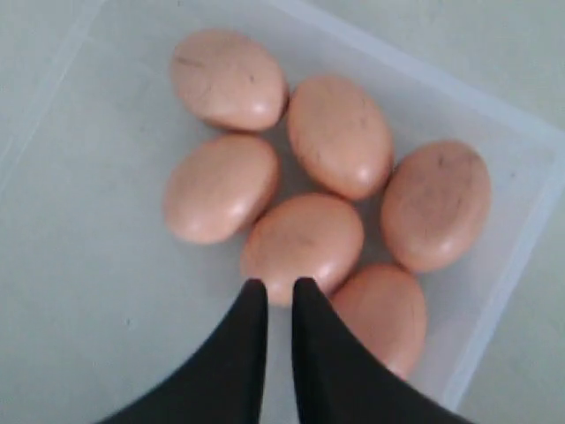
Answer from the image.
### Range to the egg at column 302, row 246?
17.5 cm

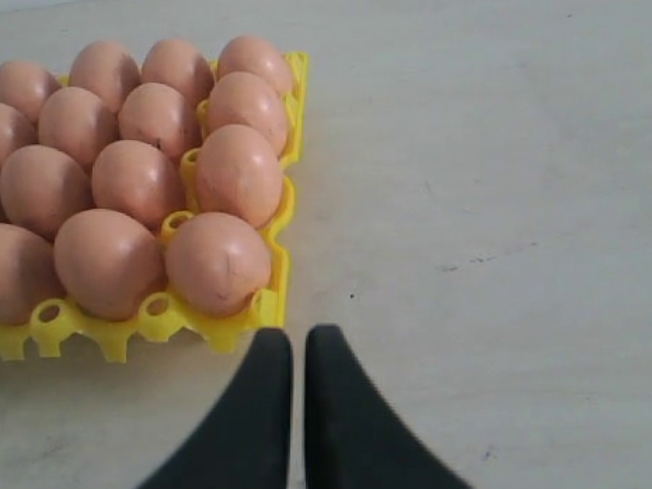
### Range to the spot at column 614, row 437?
27.4 cm

